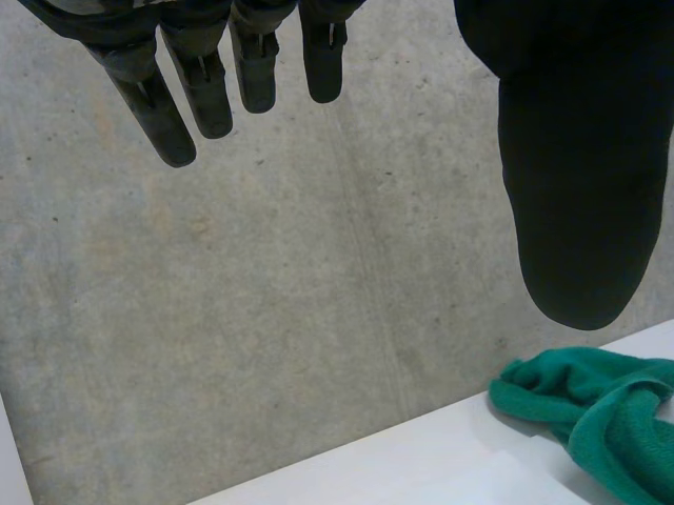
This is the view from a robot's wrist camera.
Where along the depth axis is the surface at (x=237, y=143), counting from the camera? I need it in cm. 66cm
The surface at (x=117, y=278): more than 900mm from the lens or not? no
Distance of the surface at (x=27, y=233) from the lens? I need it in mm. 594mm
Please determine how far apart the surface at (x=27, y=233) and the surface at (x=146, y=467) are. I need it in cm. 39cm
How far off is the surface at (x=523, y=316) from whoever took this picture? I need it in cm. 78cm
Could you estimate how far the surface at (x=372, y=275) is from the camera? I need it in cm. 71cm
